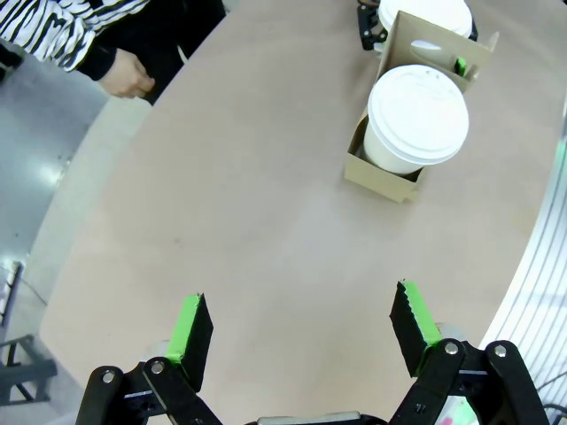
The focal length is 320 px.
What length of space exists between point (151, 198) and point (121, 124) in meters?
1.405

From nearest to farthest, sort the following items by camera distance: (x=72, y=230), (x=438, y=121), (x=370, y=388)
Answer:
1. (x=438, y=121)
2. (x=370, y=388)
3. (x=72, y=230)

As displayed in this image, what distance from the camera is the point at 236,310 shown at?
16.15 inches

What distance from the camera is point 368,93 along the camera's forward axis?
0.434 metres

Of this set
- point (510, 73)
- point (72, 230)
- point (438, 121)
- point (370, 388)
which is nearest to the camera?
point (438, 121)

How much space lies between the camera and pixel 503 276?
36.3 cm

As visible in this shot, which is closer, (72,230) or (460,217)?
(460,217)

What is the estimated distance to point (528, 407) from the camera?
0.063 m

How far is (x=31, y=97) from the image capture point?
1771 millimetres

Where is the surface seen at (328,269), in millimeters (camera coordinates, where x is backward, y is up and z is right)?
(-402, -67, 57)

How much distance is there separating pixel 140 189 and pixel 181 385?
1.419ft

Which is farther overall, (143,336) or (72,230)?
(72,230)

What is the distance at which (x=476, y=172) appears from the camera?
1.285ft

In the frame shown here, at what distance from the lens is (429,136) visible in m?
0.235

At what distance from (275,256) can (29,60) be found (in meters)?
2.935

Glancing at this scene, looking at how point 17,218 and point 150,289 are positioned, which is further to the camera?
point 17,218

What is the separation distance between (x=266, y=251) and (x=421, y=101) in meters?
0.267

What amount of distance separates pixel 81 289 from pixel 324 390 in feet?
1.343

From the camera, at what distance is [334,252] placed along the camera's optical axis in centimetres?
40.4

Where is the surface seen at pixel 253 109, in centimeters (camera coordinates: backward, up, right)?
(-45.5, 15.9, -4.4)

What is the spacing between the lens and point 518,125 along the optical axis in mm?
391

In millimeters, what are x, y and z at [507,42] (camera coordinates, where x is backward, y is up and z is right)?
(-415, 316, 404)

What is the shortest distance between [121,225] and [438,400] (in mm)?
485
